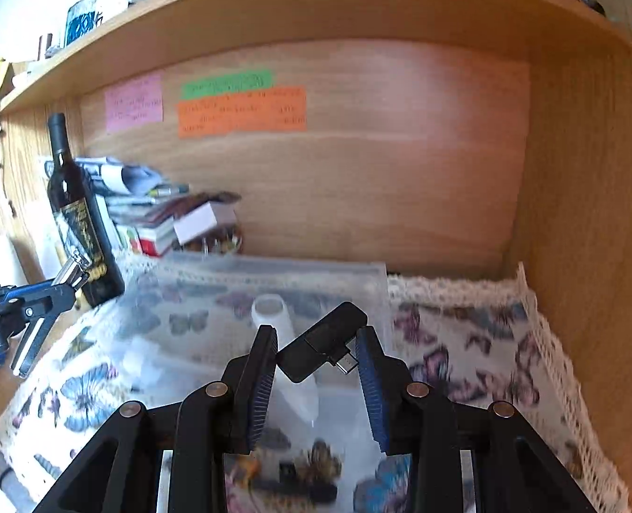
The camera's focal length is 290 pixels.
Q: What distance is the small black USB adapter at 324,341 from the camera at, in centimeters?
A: ~12.2 cm.
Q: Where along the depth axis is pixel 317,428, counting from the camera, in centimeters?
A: ~20.5 cm.
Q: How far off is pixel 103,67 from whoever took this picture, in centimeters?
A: ~31.0 cm.
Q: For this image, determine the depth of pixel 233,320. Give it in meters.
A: ~0.327 m.
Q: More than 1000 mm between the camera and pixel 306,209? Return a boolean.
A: False
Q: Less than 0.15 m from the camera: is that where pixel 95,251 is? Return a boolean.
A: False
